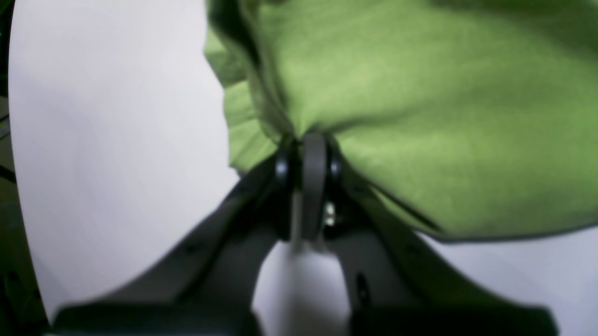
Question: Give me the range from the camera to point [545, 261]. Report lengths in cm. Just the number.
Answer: 10.6

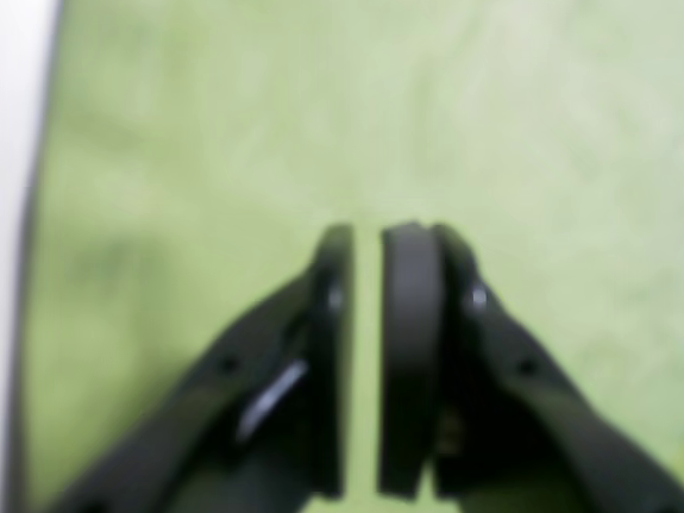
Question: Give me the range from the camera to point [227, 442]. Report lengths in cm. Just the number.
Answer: 7.5

